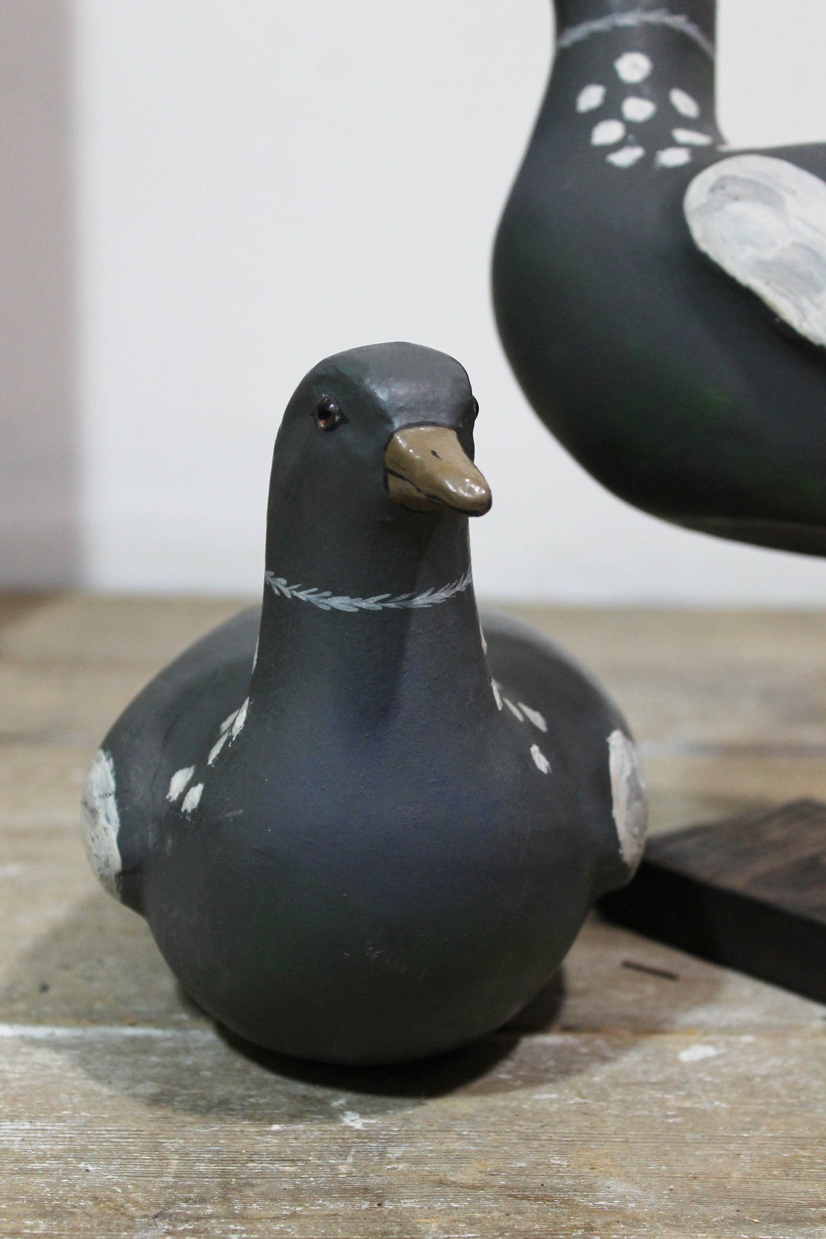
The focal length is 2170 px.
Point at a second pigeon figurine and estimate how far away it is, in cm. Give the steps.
Position in the image: (365, 755)
Opposite edges: (351, 1062), (390, 348)
Span in the image = √((390 − 351)² + (1062 − 348)²) = 715 px
Real span ≈ 18.0 cm
Depth = focal length × real span ÷ span in the image = 2170 × 18.0 ÷ 715 = 54.6 cm
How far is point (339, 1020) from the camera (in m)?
0.55
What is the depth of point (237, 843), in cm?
54.5
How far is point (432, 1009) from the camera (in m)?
0.55
